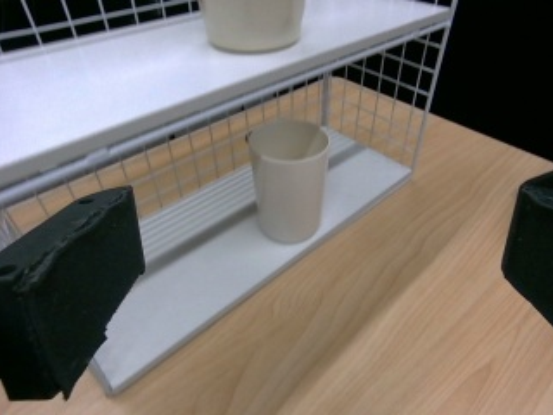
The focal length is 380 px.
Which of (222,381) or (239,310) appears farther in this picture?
(239,310)

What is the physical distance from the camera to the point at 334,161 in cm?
48.2

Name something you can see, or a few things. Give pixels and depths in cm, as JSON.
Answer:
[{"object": "small beige cup", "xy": [289, 187], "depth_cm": 32.1}]

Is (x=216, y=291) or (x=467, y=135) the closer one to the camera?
(x=216, y=291)

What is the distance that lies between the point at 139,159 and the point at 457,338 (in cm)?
43.5

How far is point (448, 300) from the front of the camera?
1.112 ft

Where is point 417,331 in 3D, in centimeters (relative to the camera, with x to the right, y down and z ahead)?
(12.2, 10.7, 31.7)

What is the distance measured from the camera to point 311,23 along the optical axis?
30.6 centimetres

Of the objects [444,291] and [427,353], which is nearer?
[427,353]

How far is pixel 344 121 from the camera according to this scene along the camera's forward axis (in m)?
0.589

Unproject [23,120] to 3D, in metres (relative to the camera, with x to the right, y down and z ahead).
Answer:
(-0.129, -0.045, 0.197)

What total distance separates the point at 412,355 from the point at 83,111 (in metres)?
0.290

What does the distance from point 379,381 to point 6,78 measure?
0.330 metres

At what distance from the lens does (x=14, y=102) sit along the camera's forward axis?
0.695ft

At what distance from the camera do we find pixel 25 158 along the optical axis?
6.72 inches

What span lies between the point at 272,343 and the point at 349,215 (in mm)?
162

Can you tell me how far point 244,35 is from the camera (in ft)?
0.808

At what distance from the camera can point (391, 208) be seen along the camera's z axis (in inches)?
17.14
